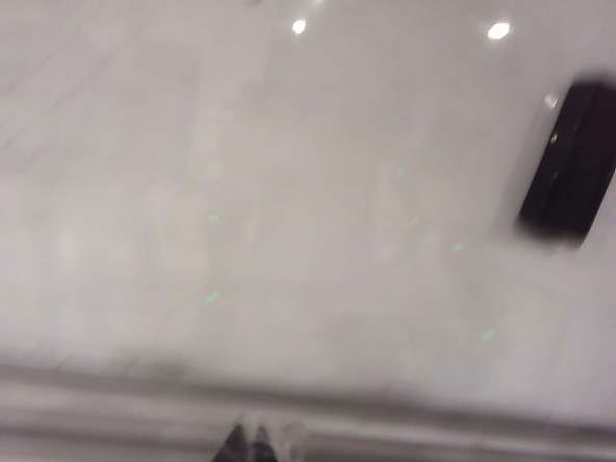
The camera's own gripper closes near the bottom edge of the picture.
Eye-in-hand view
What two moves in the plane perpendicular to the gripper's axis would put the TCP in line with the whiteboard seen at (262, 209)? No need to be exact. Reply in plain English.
Go 17 mm to the left and 75 mm down.
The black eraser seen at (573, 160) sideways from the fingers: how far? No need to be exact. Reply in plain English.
My estimate is 237 mm to the right.
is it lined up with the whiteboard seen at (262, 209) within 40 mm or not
No
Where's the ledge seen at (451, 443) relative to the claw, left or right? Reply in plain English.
Right, as far as I can tell.
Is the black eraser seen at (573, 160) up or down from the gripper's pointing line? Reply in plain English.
It's down.
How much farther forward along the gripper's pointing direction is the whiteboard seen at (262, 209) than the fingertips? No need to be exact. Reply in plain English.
Still 283 mm.
